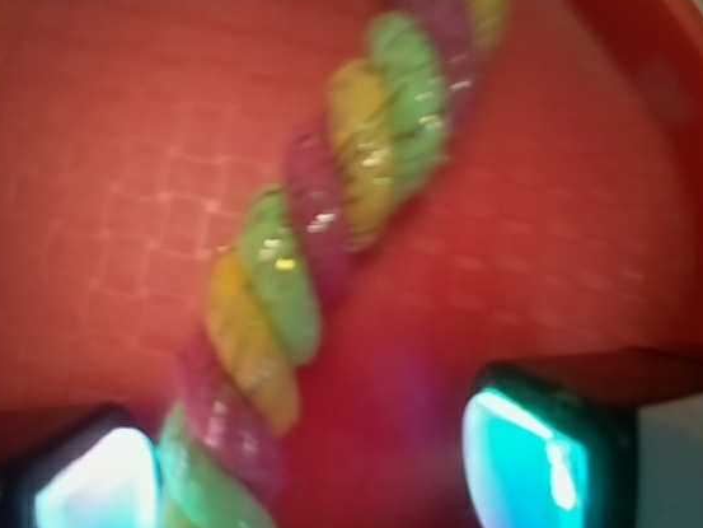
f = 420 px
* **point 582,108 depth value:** 0.088 meters
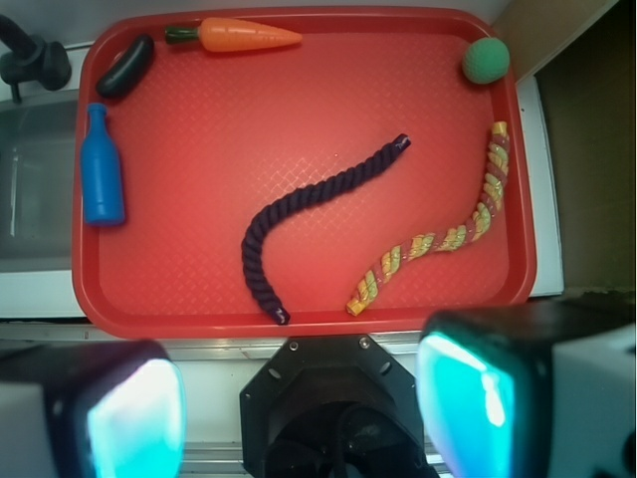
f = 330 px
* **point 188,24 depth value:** 0.290 meters
